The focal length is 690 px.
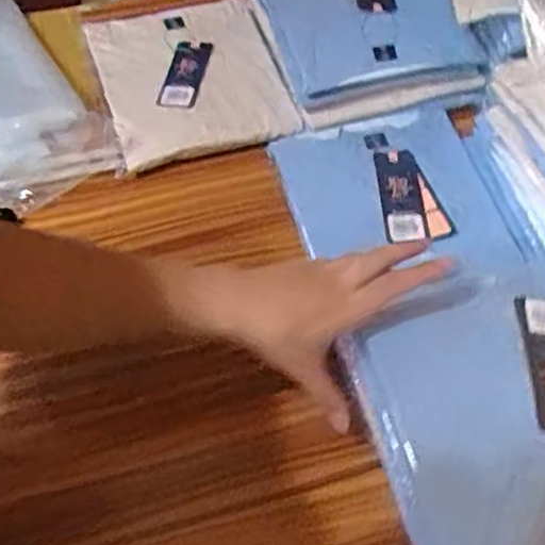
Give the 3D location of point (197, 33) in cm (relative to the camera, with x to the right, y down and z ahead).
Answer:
(-9.3, -29.6, 85.1)

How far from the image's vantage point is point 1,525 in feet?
1.835

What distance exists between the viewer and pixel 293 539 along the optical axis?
562 mm

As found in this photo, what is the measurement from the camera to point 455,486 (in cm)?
51.9

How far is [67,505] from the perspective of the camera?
57.4cm

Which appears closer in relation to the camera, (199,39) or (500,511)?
(500,511)

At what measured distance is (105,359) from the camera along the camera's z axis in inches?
25.05

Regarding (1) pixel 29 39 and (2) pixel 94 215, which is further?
(1) pixel 29 39

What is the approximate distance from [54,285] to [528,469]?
0.371 meters

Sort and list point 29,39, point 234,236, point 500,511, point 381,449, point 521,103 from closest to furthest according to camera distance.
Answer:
point 500,511 → point 381,449 → point 521,103 → point 234,236 → point 29,39

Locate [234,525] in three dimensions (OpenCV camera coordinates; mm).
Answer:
(-31, 205, 569)

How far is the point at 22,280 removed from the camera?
509 millimetres

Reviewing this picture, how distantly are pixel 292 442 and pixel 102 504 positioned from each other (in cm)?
16.5

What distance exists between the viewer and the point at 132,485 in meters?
0.586

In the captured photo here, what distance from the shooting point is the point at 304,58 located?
74.5 cm

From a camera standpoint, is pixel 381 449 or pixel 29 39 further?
pixel 29 39

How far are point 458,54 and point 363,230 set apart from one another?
23.0 cm

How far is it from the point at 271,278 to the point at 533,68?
34.1cm

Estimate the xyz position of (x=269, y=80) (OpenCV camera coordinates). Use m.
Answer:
(-0.003, -0.227, 0.813)

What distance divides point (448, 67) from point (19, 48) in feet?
1.631

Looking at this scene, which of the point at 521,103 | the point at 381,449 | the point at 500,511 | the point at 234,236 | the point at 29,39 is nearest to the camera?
the point at 500,511

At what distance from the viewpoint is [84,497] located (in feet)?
1.900

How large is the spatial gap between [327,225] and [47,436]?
0.337 m
